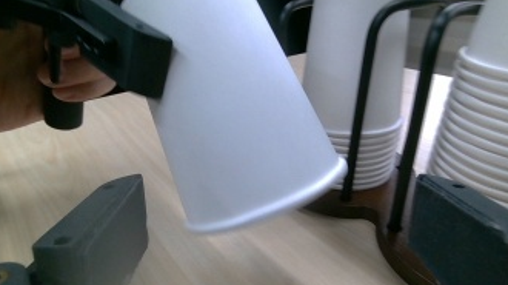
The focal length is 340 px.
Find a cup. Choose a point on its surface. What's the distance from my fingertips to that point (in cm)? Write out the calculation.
Where the fingertips would meet: pixel (273, 190), depth ≈ 11.2 cm
Cup: pixel (256, 162), depth ≈ 11.3 cm
Forward = object depth - fingertip depth = 11.3 - 11.2 = 0.1 cm
Right of the fingertips ≈ -0.6 cm
Down from the fingertips ≈ -0.9 cm
Straight-line distance = √(forward² + right² + down²) = √(0.1² + (-0.6)² + (-0.9)²) = 1.1 cm
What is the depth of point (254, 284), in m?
0.183
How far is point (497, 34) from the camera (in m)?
0.133
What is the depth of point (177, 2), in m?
0.110
